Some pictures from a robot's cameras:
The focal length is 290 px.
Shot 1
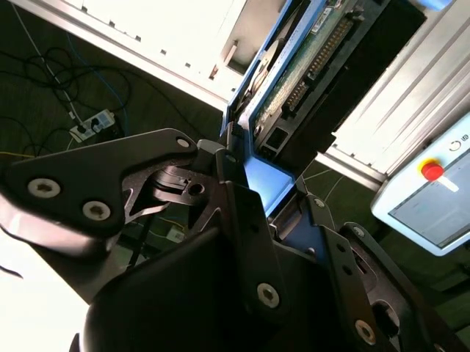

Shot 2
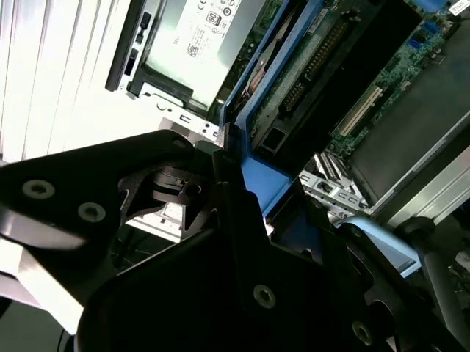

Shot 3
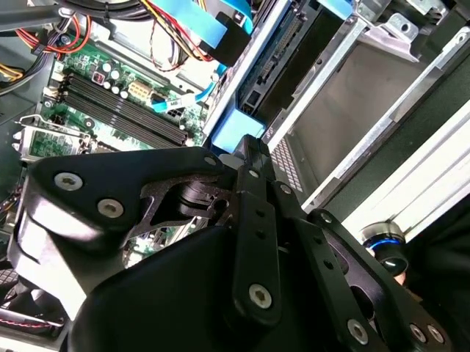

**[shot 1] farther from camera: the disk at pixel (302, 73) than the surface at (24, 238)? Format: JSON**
{"value": true}

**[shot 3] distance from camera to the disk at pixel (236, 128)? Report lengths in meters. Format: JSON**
{"value_m": 0.171}

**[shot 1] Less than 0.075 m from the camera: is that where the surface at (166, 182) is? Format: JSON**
{"value": false}

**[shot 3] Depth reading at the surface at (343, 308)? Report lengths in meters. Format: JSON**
{"value_m": 0.072}

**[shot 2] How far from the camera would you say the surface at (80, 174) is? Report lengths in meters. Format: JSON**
{"value_m": 0.076}

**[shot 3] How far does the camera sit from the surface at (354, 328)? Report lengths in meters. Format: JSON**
{"value_m": 0.067}

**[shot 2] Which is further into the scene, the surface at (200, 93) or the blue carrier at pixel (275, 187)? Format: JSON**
{"value": "surface at (200, 93)"}

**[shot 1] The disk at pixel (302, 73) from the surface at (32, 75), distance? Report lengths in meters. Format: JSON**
{"value_m": 1.541}

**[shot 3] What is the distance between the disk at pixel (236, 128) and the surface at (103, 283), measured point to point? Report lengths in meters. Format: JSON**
{"value_m": 0.125}

